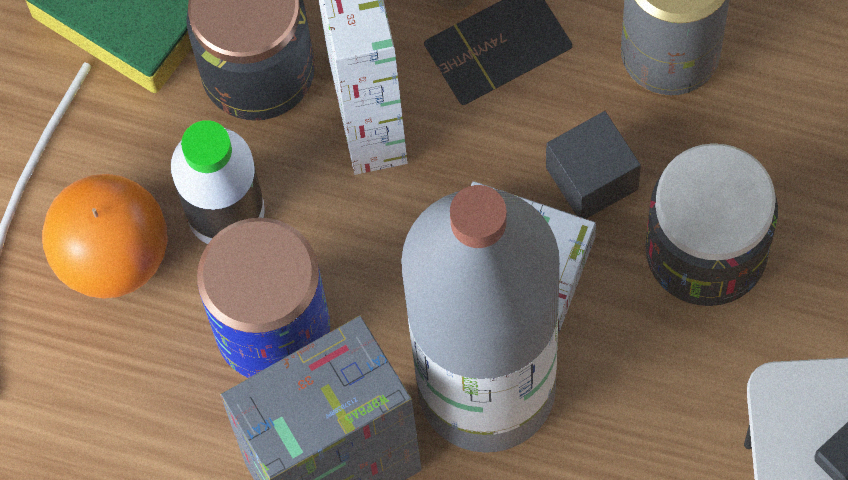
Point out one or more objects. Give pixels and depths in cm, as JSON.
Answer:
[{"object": "card", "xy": [496, 46], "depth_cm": 180.7}, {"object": "jar", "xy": [711, 224], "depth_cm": 165.6}]

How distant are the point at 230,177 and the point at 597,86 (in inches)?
10.55

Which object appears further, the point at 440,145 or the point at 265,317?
the point at 440,145

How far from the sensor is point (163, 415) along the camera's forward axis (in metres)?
1.73

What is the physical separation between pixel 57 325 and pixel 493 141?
30.8cm

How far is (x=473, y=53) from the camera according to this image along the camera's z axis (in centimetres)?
180.6

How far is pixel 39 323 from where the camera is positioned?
1752 mm

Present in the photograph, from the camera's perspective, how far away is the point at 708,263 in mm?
1666

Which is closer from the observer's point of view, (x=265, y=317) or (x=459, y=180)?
(x=265, y=317)

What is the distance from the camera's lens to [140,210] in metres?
1.71

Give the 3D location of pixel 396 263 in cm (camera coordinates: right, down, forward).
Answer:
(-1.8, 1.5, 175.7)

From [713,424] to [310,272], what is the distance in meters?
0.28

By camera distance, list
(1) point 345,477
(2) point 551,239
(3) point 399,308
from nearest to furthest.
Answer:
(2) point 551,239, (1) point 345,477, (3) point 399,308

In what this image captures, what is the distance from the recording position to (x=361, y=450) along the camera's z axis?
1598mm

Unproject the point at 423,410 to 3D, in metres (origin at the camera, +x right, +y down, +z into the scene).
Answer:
(0.000, 0.108, 1.715)

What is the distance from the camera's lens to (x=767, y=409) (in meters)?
1.58

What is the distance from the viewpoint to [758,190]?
5.455ft

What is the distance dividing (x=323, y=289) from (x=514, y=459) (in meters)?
0.16
